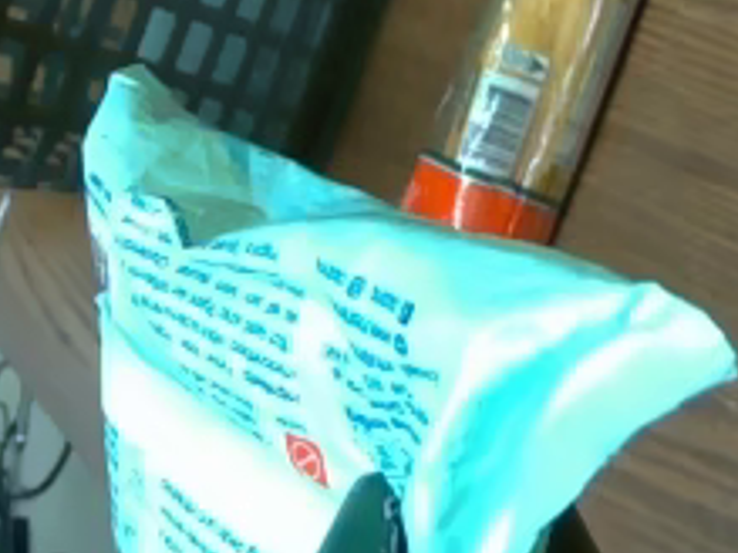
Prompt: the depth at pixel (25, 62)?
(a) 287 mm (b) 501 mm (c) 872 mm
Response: (b) 501 mm

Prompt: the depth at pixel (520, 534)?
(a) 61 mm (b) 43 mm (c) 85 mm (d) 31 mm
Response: (c) 85 mm

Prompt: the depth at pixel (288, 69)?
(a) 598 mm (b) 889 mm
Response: (a) 598 mm

